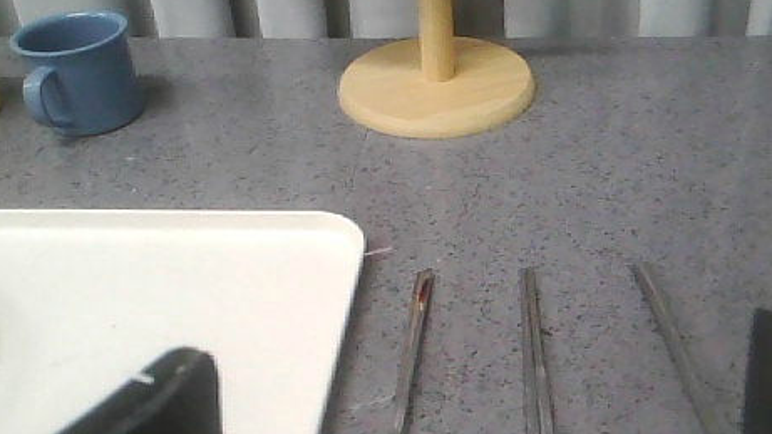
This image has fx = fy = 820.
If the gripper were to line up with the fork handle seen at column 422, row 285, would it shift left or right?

left

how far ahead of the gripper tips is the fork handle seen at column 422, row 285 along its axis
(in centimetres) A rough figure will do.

30 centimetres

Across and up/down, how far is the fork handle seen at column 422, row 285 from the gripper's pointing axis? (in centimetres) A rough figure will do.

3 centimetres left, then 14 centimetres down

